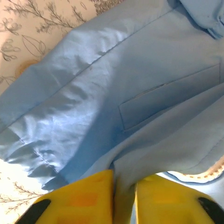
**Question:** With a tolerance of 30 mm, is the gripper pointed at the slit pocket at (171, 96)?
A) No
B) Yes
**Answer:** A

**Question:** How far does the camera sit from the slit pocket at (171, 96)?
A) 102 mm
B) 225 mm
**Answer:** B

